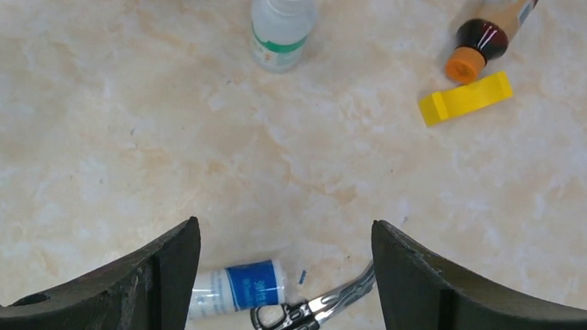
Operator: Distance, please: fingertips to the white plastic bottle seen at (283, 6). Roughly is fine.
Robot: From the fingertips, the distance to the white plastic bottle seen at (283, 6) comes to 6 in.
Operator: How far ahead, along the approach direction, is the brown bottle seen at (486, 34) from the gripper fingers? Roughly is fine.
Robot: The remaining forward travel before the fingers are even with the brown bottle seen at (486, 34) is 8 in.
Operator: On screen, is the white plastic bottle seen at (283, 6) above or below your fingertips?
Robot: In the camera image, the white plastic bottle seen at (283, 6) is above the fingertips.
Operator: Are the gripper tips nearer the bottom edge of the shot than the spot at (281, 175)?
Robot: Yes.
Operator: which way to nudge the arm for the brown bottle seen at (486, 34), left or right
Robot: With the gripper as reference, the brown bottle seen at (486, 34) sits to the right.
